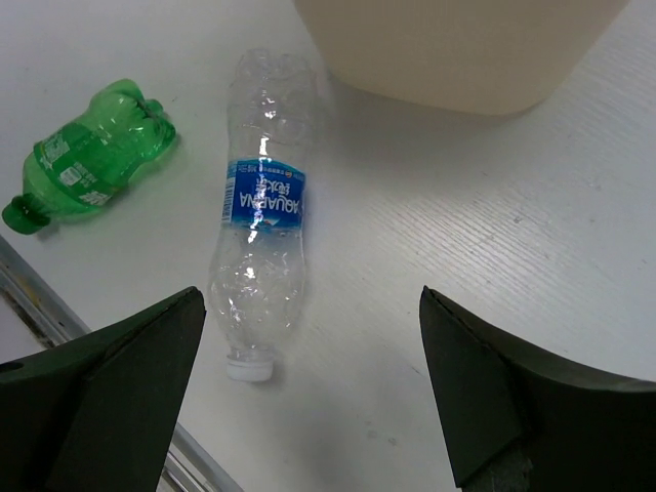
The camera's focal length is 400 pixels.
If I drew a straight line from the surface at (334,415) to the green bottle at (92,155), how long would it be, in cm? 26.7 cm
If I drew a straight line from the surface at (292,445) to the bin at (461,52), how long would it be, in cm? 28.3 cm
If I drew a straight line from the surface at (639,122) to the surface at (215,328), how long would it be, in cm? 33.8 cm
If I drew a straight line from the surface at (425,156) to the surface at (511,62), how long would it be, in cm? 9.2 cm
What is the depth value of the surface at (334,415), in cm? 29.4 cm
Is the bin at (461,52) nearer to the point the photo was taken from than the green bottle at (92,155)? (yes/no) yes
